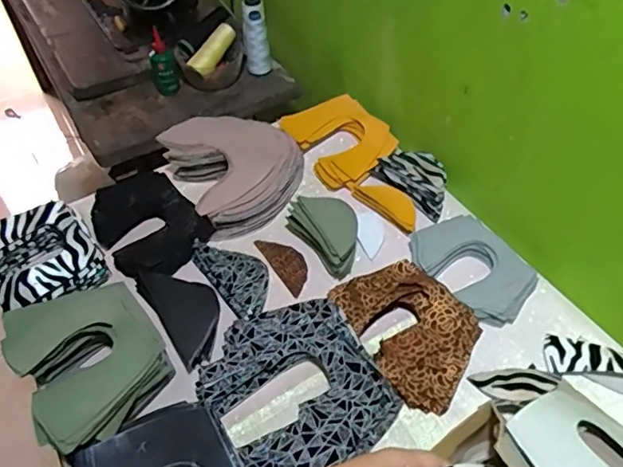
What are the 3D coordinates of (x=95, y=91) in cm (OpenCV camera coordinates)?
(-39.9, -26.3, 101.0)

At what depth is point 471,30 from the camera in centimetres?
65.6

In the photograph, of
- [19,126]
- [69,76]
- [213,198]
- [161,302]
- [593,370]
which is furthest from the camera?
[19,126]

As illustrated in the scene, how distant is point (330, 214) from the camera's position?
72.2 cm

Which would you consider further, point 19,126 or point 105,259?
point 19,126

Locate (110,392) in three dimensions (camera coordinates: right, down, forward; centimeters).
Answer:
(-20.9, 16.5, 56.8)

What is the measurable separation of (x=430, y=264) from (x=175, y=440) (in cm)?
37.3

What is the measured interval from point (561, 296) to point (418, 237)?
193 mm

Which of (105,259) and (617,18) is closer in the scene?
(617,18)

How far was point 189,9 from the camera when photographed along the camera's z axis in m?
1.053

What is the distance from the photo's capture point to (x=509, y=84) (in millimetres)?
635

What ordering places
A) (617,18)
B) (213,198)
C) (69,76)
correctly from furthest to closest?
(69,76), (213,198), (617,18)

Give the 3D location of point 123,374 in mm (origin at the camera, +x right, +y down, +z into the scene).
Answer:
(-200, 150, 580)

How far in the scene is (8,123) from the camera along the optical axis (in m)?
2.220

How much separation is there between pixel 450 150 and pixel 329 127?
0.690ft

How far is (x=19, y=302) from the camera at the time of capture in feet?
2.173

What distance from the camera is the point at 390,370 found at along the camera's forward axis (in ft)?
2.005

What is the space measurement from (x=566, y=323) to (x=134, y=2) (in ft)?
2.888

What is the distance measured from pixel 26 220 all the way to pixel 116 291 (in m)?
0.186

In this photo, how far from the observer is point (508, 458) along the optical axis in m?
0.486

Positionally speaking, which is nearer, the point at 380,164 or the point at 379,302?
the point at 379,302

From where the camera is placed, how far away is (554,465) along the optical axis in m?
0.481

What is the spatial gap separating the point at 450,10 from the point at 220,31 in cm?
46.3
